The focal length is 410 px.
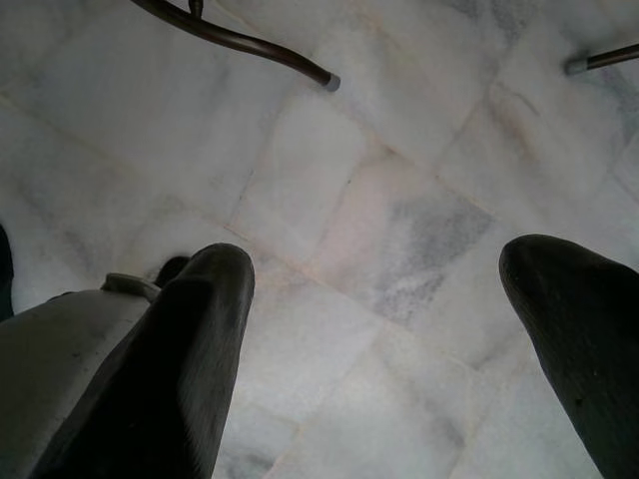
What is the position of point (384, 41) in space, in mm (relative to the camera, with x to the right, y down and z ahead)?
(105, -313, 655)

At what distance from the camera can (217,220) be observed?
625 mm

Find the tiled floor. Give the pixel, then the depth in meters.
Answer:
(379, 210), 0.668 meters

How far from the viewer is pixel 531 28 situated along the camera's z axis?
70.3cm

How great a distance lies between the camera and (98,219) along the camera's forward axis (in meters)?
0.596

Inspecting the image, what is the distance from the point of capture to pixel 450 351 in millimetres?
699

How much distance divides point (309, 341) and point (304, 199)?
0.232 m

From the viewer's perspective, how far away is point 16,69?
22.44 inches

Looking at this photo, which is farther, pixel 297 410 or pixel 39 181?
pixel 297 410

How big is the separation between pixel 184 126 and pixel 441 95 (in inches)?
16.58

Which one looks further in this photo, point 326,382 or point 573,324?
point 326,382

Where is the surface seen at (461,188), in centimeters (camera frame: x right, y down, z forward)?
(24.2, -7.8, 69.0)

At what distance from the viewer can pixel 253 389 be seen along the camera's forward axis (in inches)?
25.39

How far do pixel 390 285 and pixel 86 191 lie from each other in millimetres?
494

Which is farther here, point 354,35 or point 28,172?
point 354,35

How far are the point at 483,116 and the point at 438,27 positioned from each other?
0.544ft

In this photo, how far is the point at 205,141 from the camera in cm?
61.5

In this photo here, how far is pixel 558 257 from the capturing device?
3.27 inches
